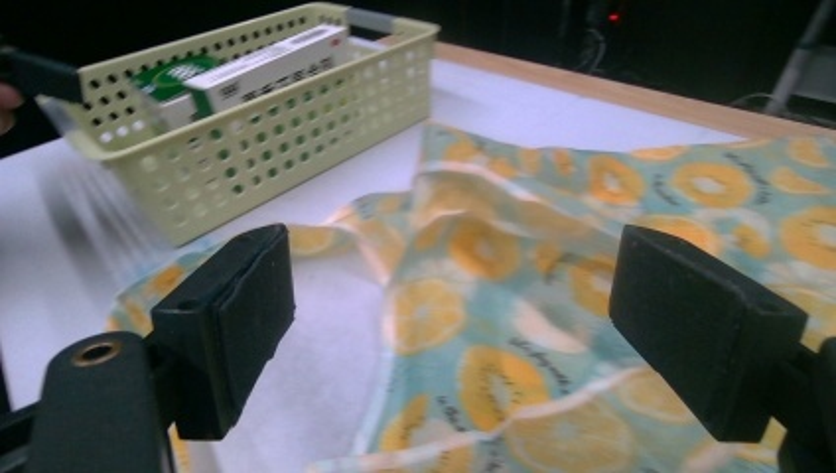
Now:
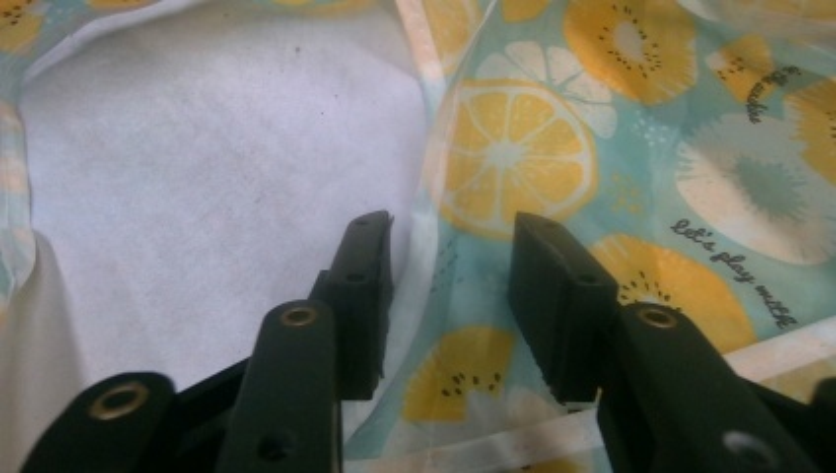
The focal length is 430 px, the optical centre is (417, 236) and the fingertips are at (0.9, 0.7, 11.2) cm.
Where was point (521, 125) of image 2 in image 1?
[427, 296]
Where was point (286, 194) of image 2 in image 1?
[309, 353]
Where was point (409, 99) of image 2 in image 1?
[373, 296]
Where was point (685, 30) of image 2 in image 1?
[513, 241]
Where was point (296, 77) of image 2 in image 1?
[311, 291]
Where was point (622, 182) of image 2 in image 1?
[481, 321]
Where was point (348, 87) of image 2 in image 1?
[339, 293]
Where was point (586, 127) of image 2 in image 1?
[460, 295]
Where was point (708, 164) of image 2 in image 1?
[527, 308]
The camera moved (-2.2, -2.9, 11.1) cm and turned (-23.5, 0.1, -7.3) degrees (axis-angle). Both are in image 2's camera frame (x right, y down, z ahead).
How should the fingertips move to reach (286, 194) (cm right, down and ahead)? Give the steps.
In image 1: (309, 353)
Lens distortion: small
Without the rotation = (309, 353) rotated by (23.5, -0.1, 7.3) degrees = (308, 159)
Disparity in y = 159 - 194 = -35 px
Pixels from centre = 159 - 236 = -77 px
Depth = (focal length × move down - pixels from centre × move ahead) / disparity = (430 × (-2.9) - (-77) × 11.1) / (-35) = (-1247 - (-854.7)) / (-35) = -392.3 / (-35) = 11.2 cm
Right of the camera = (x - centre x) × depth / focal length = (286 - 417) × 11.2 / 430 = -3.4 cm
Down from the camera = (y - centre y) × depth / focal length = (194 - 236) × 11.2 / 430 = -1.1 cm
Offset = (right, down, depth) - fingertips = (-3.4, -1.1, 11.2) - (0.9, 0.7, 11.2) = (-4.3, -1.8, 0.0) cm
If I closed now, would that point be between the fingertips? maybe
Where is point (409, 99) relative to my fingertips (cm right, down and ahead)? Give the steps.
In image 1: (373, 296)
Lens distortion: small
Without the rotation = (373, 296) rotated by (23.5, -0.1, 7.3) degrees = (375, 110)
Disparity in x = 375 - 409 = -34 px
Pixels from centre = 375 - 417 = -42 px
Depth = (focal length × move right - pixels from centre × move ahead) / disparity = (430 × (-2.2) - (-42) × 11.1) / (-34) = (-946 - (-466.2)) / (-34) = -479.8 / (-34) = 14.1 cm
Right of the camera = (x - centre x) × depth / focal length = (409 - 417) × 14.1 / 430 = -0.3 cm
Down from the camera = (y - centre y) × depth / focal length = (99 - 236) × 14.1 / 430 = -4.5 cm
Offset = (right, down, depth) - fingertips = (-0.3, -4.5, 14.1) - (0.9, 0.7, 11.2) = (-1.2, -5.2, 2.9) cm
If I closed now, would that point be between the fingertips? no
